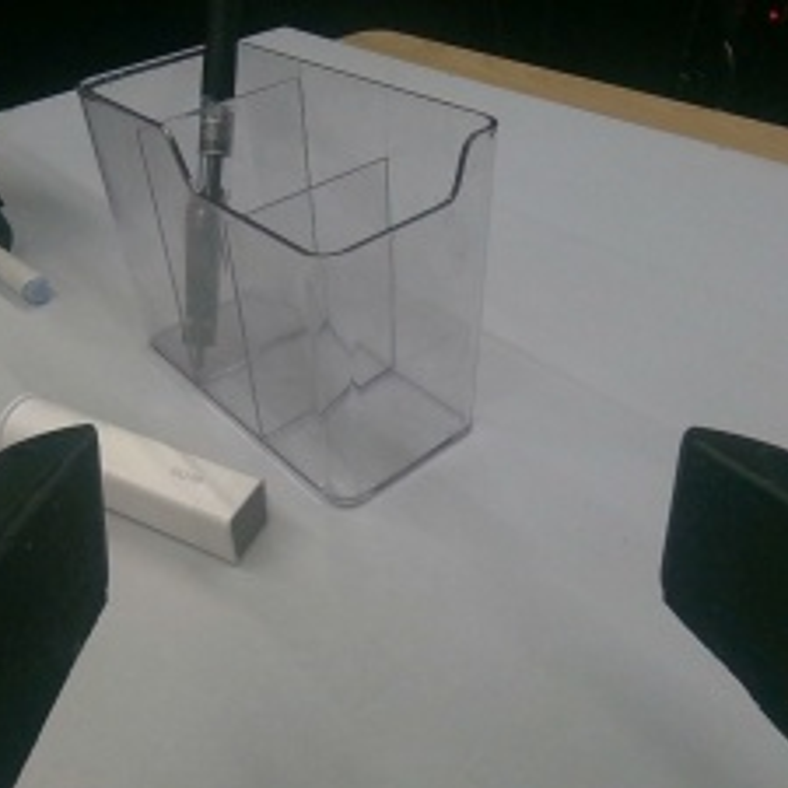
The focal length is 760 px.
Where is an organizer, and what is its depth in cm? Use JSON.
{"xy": [330, 299], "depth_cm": 18.0}
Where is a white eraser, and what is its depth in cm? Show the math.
Pixel: (138, 481)
Endpoints: (117, 513), (146, 434)
Apparent size = √((146 - 117)² + (513 - 434)²) = 84 px
Actual size ≈ 2.5 cm
Distance from the camera = focal length · actual size / apparent size = 760 · 2.5 / 84 = 22.6 cm
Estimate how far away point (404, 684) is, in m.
0.186
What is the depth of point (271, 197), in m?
0.259
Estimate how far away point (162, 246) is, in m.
0.243
